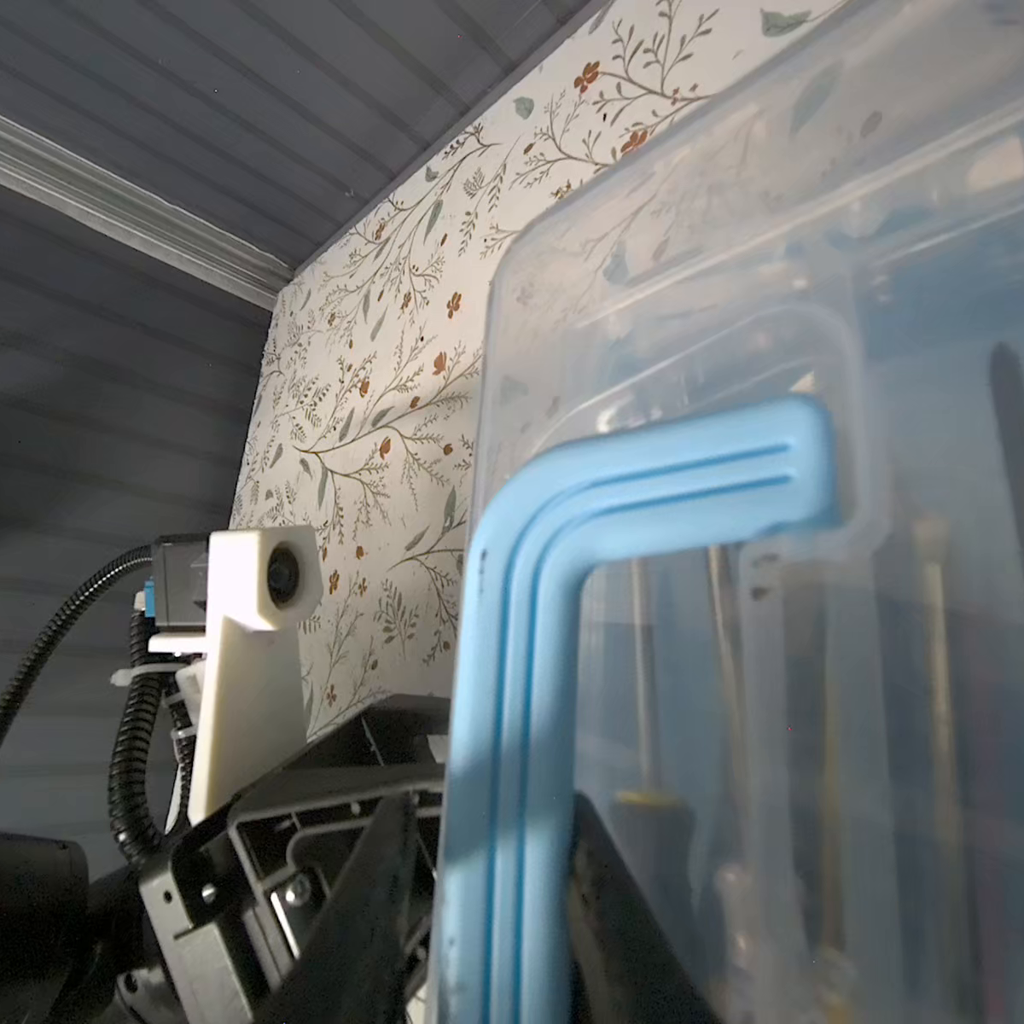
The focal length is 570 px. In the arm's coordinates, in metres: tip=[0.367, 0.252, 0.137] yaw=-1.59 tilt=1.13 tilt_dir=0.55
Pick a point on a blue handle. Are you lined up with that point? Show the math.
Blue handle: pixel (726, 478)
Where the gripper would land if lowered vertically: (807, 791)
Error right in the picture ~ 0.052 m (as if seen from straight overhead; perspective puts the point's pixel left of the landing spot)
Error up in the picture ~ 0.040 m
Picture right, in the arm's axes = (cos(yaw), sin(yaw)) = (cos(-1.59), sin(-1.59)) = (-0.019, -1.000)
Picture up, in the arm's axes = (-sin(yaw), cos(yaw)) = (1.000, -0.019)
Move = error right * picture right + error up * picture up = 0.052 * (-0.019, -1.000) + 0.040 * (1.000, -0.019) = (0.039, -0.053) m
Target = tip + move = (0.367, 0.252) + (0.039, -0.053) = (0.406, 0.199) m
Distance to move = sqrt(0.039**2 + (-0.053)**2) = 0.066 m
Lined up (within 0.02 m)? 0.066 >= 0.02, so no
